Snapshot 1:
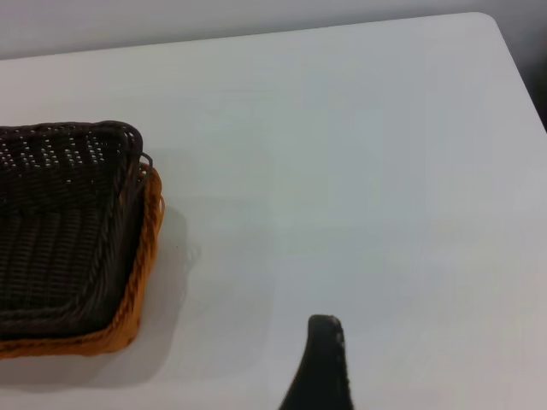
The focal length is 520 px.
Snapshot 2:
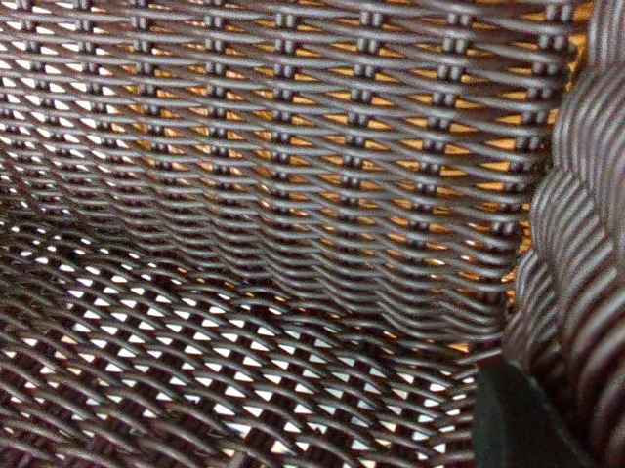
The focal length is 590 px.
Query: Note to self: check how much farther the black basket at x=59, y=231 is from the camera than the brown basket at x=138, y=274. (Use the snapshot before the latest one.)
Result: The black basket at x=59, y=231 is farther by 118 mm.
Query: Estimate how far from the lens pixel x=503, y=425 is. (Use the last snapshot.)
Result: Maybe 96 mm.
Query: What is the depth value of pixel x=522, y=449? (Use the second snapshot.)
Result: 90 mm, roughly.
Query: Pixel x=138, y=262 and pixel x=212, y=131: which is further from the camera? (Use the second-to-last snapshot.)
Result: I'd go with pixel x=212, y=131.
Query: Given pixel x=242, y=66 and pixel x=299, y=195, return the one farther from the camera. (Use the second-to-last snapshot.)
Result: That's pixel x=242, y=66.
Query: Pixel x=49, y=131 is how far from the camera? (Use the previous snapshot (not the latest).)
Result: Close to 503 mm.
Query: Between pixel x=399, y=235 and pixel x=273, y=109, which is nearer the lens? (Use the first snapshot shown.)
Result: Pixel x=399, y=235 is nearer the lens.
